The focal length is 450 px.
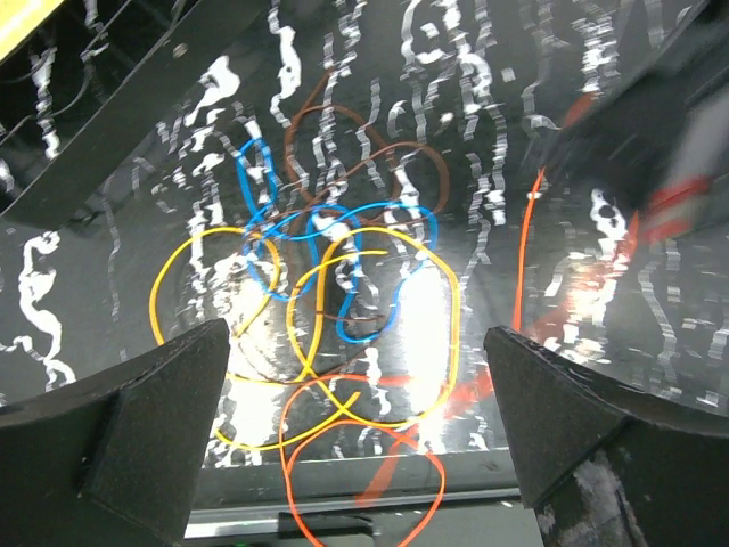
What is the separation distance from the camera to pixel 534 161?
0.34 m

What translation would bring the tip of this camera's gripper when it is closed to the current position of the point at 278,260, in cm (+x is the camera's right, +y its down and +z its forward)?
(-6.3, -3.2, 18.1)

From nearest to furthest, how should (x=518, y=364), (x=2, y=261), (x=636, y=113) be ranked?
(x=518, y=364) → (x=636, y=113) → (x=2, y=261)

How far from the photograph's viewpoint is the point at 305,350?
1.089 feet

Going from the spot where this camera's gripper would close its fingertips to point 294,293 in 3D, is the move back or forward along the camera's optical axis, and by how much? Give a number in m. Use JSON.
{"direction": "forward", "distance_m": 0.182}

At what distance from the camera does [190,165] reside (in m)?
0.33

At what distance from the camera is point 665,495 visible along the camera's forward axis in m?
0.07

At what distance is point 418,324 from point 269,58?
0.23 m

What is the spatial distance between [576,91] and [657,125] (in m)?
0.21

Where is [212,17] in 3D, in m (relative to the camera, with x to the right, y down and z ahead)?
(-0.093, -0.157, 0.266)

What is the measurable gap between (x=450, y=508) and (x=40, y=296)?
13.55 inches

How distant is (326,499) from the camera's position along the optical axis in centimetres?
34.2

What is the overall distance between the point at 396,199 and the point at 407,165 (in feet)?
0.09

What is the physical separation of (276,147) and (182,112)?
0.239ft

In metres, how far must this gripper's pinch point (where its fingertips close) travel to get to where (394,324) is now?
0.19

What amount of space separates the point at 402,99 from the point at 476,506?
1.040ft

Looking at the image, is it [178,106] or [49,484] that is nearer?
[49,484]

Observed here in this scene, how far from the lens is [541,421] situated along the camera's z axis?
0.11 m

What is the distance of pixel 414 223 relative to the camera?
337 mm

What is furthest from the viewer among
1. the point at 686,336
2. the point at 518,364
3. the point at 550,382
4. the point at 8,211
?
the point at 686,336

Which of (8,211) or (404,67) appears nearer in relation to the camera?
(8,211)

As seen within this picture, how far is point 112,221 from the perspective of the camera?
12.69 inches

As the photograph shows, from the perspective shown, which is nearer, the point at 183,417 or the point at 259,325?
the point at 183,417

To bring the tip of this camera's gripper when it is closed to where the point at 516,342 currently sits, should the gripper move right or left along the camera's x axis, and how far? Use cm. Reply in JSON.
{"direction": "right", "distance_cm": 4.5}

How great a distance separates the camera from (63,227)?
32.0cm

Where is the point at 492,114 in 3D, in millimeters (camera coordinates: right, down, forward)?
(97, -125, 340)

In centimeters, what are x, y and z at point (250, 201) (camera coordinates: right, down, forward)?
(-8.6, -5.7, 32.8)
